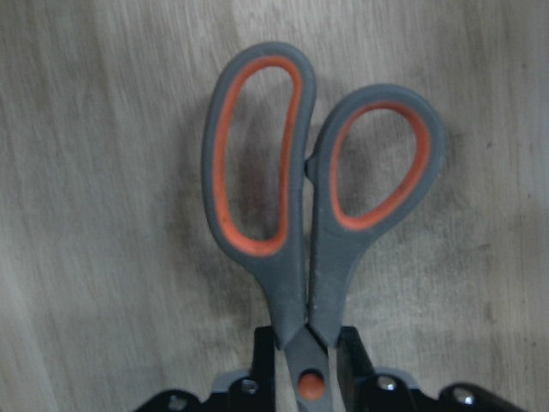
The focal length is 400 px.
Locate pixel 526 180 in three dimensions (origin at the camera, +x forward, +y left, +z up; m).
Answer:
(0.159, -0.101, 0.011)

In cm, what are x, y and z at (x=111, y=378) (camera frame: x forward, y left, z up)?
(17.5, 7.2, -7.6)

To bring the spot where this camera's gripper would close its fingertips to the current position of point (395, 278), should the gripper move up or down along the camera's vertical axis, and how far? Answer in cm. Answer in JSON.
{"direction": "up", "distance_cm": 2.8}

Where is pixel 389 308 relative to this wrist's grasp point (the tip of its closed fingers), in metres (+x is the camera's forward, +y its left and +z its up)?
(0.009, -0.036, 0.015)

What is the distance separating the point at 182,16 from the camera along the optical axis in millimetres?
146

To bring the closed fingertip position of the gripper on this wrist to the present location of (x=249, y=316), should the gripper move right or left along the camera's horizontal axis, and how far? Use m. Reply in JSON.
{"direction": "left", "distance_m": 0.023}

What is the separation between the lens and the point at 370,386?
0.369 ft

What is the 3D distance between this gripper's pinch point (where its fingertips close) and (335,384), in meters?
0.027

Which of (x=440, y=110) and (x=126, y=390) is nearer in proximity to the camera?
(x=440, y=110)

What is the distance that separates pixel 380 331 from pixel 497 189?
0.250ft

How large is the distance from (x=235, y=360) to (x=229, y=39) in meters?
0.132

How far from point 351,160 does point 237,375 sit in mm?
89

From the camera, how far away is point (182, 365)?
0.174 meters

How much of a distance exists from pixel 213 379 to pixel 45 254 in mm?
89

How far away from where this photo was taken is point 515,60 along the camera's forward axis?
149 millimetres

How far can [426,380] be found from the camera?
0.578 ft

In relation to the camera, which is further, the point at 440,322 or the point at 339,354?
the point at 440,322

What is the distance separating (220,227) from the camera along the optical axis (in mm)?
140

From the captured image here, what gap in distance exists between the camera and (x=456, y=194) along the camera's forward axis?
16.1 centimetres

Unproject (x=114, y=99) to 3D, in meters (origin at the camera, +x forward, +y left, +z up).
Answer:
(0.152, 0.062, 0.041)

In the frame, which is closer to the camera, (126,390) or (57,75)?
(57,75)

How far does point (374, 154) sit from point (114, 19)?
110 millimetres

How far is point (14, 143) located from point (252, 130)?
9.4 centimetres

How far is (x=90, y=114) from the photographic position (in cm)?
15.3

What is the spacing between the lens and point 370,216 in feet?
0.465
